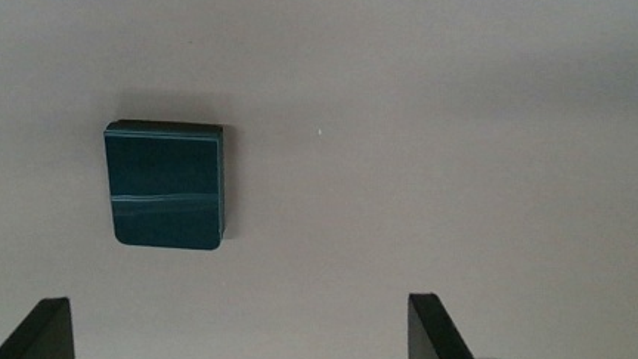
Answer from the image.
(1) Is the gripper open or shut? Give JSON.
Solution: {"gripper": "open"}
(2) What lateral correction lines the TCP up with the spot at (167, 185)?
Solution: left by 5.6cm
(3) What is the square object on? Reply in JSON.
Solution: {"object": "square object", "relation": "on", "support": "plain flat surface"}
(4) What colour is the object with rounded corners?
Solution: It is dark teal.
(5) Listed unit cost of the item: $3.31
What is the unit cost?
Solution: $3.31 per unit
